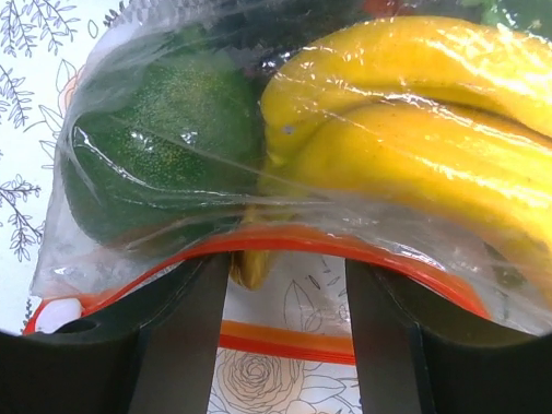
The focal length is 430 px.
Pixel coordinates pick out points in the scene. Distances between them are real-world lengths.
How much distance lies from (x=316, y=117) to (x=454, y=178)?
40 millimetres

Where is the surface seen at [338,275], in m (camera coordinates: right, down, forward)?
(0.028, 0.031, 0.195)

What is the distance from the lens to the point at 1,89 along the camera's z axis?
0.210 metres

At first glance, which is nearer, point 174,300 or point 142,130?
point 174,300

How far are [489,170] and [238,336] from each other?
0.437 ft

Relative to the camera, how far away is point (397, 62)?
0.111 m

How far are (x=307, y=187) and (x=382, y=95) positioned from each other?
33 millimetres

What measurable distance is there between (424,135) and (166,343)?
0.079 m

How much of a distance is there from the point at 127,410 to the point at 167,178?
81mm

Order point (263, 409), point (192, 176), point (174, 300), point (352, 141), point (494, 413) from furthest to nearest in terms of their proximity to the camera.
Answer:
point (263, 409) → point (192, 176) → point (352, 141) → point (174, 300) → point (494, 413)

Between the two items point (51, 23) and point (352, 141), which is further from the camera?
point (51, 23)

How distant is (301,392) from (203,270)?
111mm

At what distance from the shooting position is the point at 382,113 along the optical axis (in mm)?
113

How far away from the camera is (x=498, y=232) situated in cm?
11.1

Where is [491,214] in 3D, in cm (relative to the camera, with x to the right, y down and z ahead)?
(5.5, 0.2, 10.8)

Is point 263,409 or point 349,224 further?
point 263,409

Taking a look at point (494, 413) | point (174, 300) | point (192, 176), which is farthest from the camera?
point (192, 176)

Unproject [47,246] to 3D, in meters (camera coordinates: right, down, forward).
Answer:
(-0.107, 0.018, 0.205)

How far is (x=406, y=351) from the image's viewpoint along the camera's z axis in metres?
0.072

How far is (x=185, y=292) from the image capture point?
0.097 m

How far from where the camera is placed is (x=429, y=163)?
0.352 feet

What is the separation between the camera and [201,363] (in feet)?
0.354

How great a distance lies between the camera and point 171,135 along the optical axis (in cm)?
13.1
